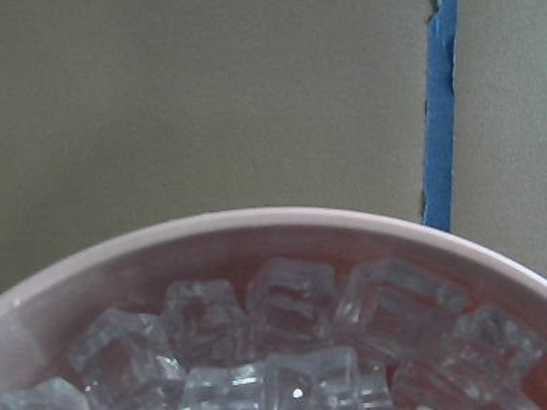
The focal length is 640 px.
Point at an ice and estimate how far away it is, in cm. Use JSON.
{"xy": [291, 295], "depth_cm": 17.8}
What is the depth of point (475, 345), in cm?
16.1
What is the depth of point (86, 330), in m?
0.175
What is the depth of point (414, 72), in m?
0.225
